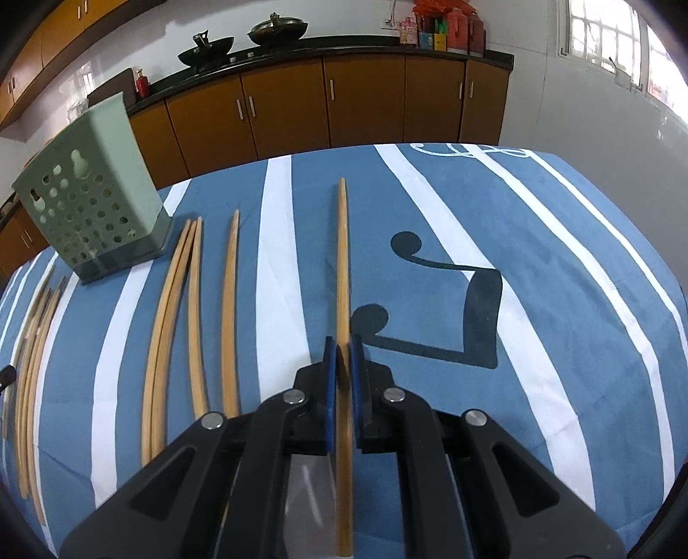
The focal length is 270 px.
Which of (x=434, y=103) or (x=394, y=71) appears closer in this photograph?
(x=394, y=71)

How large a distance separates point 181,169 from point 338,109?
84.1 centimetres

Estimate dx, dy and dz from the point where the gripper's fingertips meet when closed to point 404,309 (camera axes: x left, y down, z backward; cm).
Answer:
(-3.3, -2.0, -1.5)

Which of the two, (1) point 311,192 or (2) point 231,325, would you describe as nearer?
(2) point 231,325

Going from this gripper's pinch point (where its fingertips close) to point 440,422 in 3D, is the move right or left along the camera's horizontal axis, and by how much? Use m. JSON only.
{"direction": "right", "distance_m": 0.027}

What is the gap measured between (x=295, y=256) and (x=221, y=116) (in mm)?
1205

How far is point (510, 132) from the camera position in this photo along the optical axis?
4.084ft

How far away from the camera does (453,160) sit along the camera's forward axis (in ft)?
0.899

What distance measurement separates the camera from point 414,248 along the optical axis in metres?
0.176

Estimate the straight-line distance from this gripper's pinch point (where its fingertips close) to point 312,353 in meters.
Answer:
0.016

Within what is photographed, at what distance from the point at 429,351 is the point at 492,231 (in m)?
0.123

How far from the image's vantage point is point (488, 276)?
0.511 feet

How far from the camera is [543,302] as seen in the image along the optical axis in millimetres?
138

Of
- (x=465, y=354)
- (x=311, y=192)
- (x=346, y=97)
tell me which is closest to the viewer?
(x=465, y=354)

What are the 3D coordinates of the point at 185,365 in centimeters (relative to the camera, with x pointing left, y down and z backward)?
(8.9, 4.8, -12.6)

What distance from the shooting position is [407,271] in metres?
0.163

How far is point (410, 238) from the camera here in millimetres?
183

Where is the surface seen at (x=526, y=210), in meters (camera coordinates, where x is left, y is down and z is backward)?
(-0.181, -0.069, -0.208)

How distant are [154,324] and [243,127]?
122.5cm

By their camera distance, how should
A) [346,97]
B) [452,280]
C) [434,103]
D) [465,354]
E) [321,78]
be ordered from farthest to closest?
[434,103]
[346,97]
[321,78]
[452,280]
[465,354]

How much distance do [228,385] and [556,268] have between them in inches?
9.28

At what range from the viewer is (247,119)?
3.326 ft

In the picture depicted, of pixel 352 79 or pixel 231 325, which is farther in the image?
pixel 352 79

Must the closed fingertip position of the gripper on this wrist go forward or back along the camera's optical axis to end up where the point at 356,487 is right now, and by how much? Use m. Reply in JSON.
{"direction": "back", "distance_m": 0.044}

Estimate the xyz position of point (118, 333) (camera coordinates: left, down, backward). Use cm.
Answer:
(16.5, 3.9, -13.8)

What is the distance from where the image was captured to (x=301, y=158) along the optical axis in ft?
0.918

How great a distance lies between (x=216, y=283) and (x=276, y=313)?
54mm
